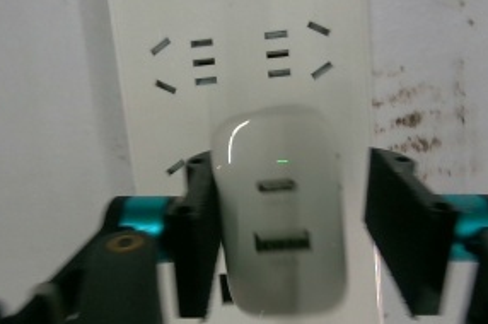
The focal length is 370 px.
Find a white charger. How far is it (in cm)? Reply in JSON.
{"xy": [280, 212], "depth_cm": 9.1}
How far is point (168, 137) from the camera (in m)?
0.13
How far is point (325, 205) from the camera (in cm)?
9.1
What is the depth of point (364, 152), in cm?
12.9
